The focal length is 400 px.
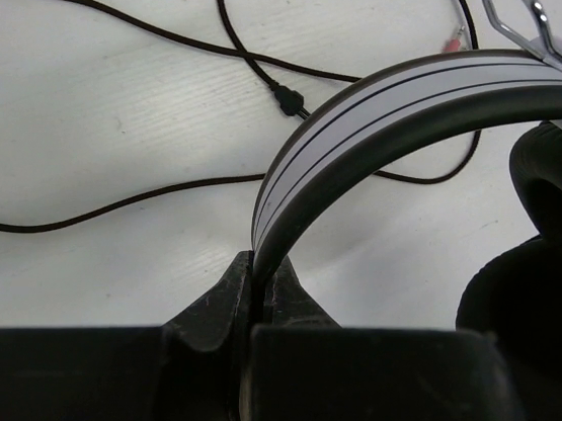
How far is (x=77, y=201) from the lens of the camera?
0.26 metres

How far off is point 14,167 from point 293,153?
213 millimetres

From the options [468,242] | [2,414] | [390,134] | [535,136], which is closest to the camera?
[2,414]

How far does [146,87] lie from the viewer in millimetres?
263

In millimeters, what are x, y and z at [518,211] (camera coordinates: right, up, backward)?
(229, -1, -379)

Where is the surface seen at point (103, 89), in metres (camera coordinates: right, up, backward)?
(-0.114, 0.078, -0.256)

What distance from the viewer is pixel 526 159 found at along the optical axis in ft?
0.46

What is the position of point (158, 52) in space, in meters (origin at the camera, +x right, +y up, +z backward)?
(-0.081, 0.104, -0.262)

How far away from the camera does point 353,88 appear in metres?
0.12

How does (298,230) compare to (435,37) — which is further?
(435,37)

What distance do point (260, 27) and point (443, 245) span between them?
0.786 feet

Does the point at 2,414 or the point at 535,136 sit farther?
the point at 535,136

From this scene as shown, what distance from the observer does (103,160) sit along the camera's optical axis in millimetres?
262

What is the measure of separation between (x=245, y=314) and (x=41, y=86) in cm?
22.8

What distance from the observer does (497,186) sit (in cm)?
36.7

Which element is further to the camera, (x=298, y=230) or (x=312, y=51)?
(x=312, y=51)

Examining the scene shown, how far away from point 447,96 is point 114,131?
22.5cm

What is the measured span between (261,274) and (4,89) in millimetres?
225

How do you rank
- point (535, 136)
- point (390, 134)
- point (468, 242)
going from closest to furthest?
point (390, 134) < point (535, 136) < point (468, 242)

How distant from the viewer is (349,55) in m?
0.30

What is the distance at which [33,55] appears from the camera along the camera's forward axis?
0.24m

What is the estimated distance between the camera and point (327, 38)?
11.65 inches

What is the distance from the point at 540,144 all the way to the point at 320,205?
87 millimetres
